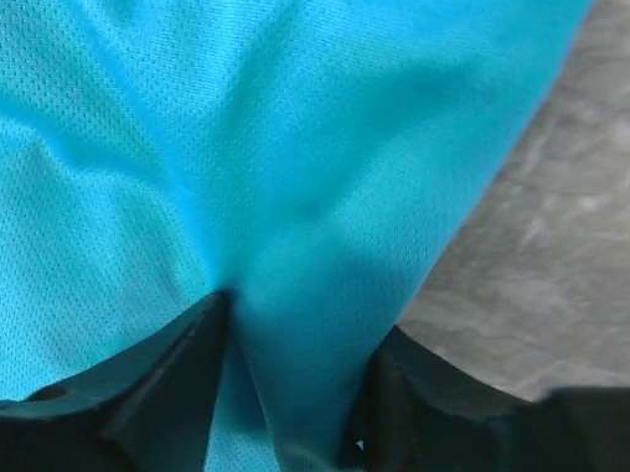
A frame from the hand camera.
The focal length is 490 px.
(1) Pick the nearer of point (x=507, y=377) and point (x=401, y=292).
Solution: point (x=401, y=292)
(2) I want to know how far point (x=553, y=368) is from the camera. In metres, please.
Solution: 0.148
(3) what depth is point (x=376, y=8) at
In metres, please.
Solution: 0.117
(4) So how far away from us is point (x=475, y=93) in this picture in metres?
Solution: 0.116
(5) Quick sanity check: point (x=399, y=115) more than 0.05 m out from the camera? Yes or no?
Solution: yes
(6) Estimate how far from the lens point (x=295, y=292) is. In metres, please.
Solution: 0.124
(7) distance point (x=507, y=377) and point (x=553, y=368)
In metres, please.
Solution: 0.014
